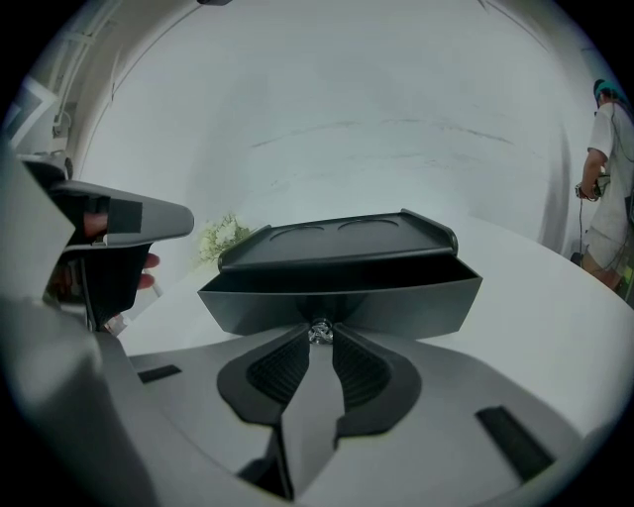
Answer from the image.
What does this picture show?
A fisheye view from a gripper shows a dark, partly open box on a white table, with a hand at the left and a person standing at the far right.
Roughly how far is point column 382, row 193 from the black box at column 337, row 239 in the actual scene? A rough figure will do.
About 35 cm
Say the depth of the black box at column 337, row 239. A rough figure will do.
About 16 cm
Report the depth value at point column 382, row 193. A rough figure will do.
About 42 cm
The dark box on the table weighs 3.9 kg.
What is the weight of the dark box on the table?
The dark box weighs 3.9 kg.
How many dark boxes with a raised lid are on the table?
There is one dark box with a raised lid.
How far away from the viewer does point column 366, row 234 sit? A rough figure will do.
About 16 cm
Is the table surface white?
Yes, it's white.
